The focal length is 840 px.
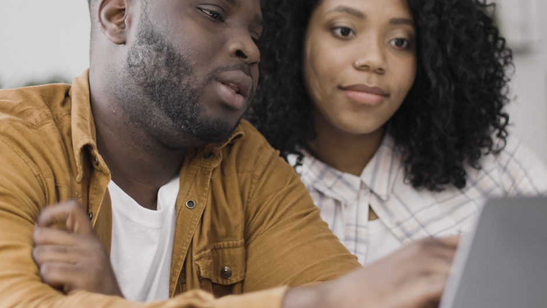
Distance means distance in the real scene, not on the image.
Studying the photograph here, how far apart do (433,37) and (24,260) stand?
119cm

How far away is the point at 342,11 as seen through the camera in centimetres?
180

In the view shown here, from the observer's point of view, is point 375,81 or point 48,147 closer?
point 48,147

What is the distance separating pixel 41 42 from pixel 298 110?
9.43 ft

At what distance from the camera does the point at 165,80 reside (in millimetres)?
1244

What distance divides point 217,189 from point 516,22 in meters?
4.38

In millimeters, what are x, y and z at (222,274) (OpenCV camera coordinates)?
(-81, 189, 1316)

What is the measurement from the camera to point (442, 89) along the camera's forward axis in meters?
1.83

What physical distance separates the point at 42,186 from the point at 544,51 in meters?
4.85

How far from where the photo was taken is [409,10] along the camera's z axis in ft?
6.05

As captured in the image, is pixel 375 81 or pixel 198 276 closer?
pixel 198 276

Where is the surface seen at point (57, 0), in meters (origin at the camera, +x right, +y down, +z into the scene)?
(-1.16, -0.82, 4.43)

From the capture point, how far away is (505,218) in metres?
0.57

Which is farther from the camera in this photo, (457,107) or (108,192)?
(457,107)

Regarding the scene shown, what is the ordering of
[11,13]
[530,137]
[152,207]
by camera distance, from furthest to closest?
[530,137] → [11,13] → [152,207]

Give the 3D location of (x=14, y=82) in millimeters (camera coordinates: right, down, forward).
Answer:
(-1346, -376, 4273)

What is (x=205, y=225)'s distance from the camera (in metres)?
1.31

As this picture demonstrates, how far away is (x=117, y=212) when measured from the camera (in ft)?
4.16

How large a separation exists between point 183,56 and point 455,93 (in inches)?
32.7

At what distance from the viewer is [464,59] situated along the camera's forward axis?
74.2 inches

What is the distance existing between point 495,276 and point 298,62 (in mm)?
1330

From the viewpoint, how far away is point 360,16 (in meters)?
1.80

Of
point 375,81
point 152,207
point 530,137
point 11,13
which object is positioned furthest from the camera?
point 530,137
